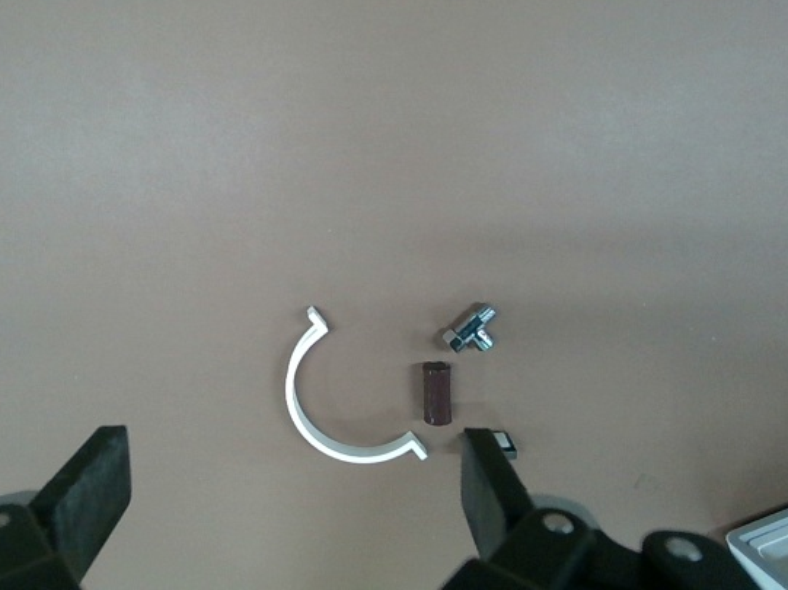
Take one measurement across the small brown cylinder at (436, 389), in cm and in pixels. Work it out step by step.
Physical size ≈ 6.6 cm
Edge pixels: (435, 361), (438, 424)
Size in the image = √((438 − 435)² + (424 − 361)²) = 63 px
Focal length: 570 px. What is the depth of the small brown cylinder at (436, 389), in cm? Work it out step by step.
Distance from the camera = focal length × physical size ÷ size in the image = 570 × 6.6 ÷ 63 = 59.7 cm
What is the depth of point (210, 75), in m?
0.571
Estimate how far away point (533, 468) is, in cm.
61.9
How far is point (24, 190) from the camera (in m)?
0.585
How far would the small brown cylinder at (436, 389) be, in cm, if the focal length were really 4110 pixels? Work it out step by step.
Distance from the camera = focal length × physical size ÷ size in the image = 4110 × 6.6 ÷ 63 = 430.6 cm
